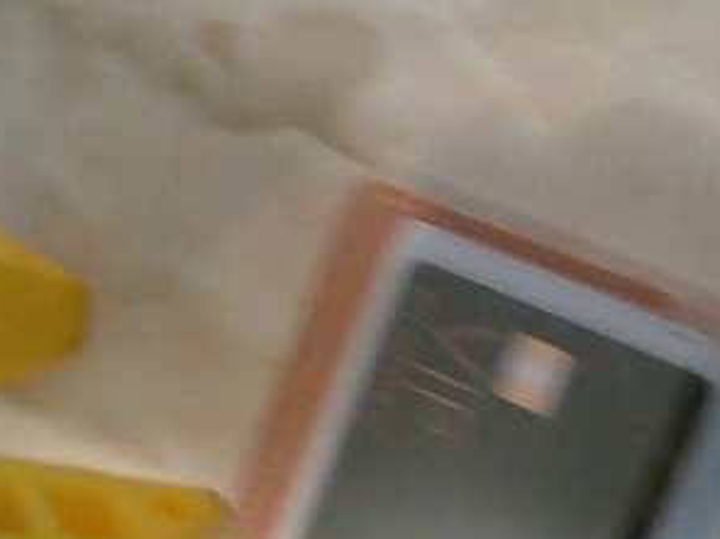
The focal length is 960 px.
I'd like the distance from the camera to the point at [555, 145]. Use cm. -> around 16.7 cm
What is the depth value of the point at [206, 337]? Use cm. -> around 18.8 cm
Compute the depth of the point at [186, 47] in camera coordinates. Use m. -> around 0.196 m
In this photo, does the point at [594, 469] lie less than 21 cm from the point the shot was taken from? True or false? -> true
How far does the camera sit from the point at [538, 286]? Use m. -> around 0.157 m
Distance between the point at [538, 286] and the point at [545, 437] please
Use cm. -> around 2.5 cm
